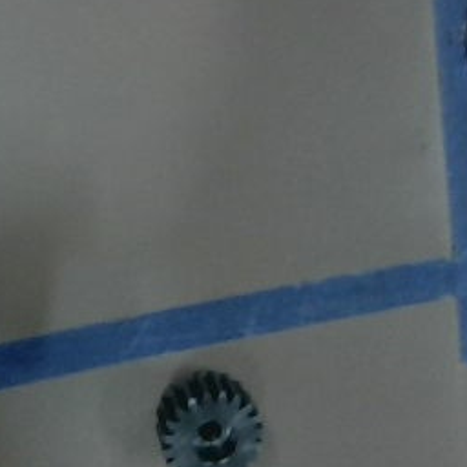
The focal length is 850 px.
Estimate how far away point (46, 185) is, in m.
0.172
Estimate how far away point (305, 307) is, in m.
0.185
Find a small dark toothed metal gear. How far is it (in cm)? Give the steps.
Position in the image: (210, 424)
Edge pixels: (163, 450), (256, 407)
Span in pixels = sqrt((256 - 163)^2 + (450 - 407)^2) = 102 px
Real span ≈ 2.2 cm
Distance from the camera = focal length * real span / span in pixels = 850 * 2.2 / 102 = 18.3 cm
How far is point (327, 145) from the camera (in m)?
0.179
